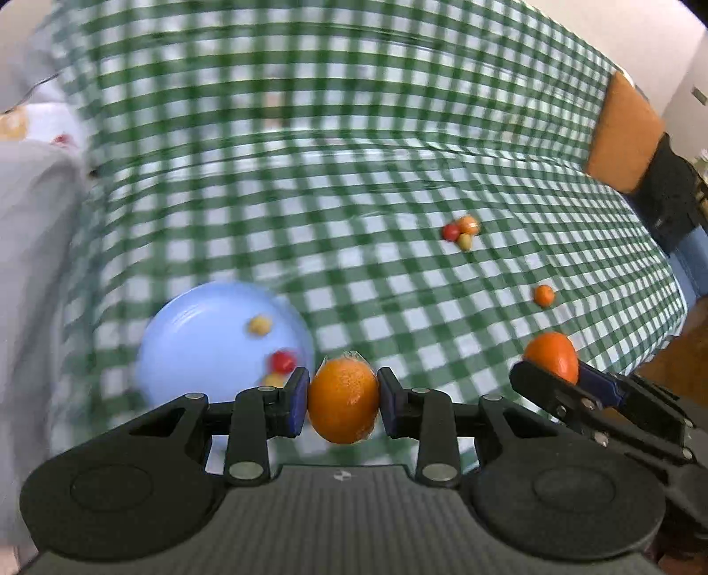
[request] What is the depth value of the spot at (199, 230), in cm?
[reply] roughly 44.5 centimeters
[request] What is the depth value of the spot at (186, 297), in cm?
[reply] roughly 36.7 centimeters
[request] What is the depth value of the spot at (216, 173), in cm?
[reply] roughly 51.2 centimeters
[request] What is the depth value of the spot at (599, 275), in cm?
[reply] roughly 59.4 centimeters
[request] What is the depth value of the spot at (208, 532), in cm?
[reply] roughly 4.1 centimeters
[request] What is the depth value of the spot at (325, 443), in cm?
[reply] roughly 33.3 centimeters
